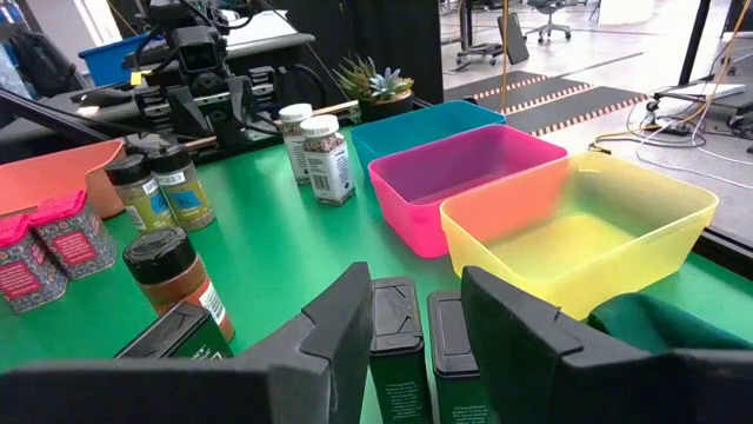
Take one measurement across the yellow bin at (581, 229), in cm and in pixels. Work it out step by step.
Actual size ≈ 18.2 cm
Edge pixels: (466, 192), (677, 267)
Apparent size = √((677 − 466)² + (267 − 192)²) = 224 px
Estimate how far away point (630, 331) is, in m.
0.249
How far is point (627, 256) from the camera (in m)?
0.268
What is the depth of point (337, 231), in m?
0.453
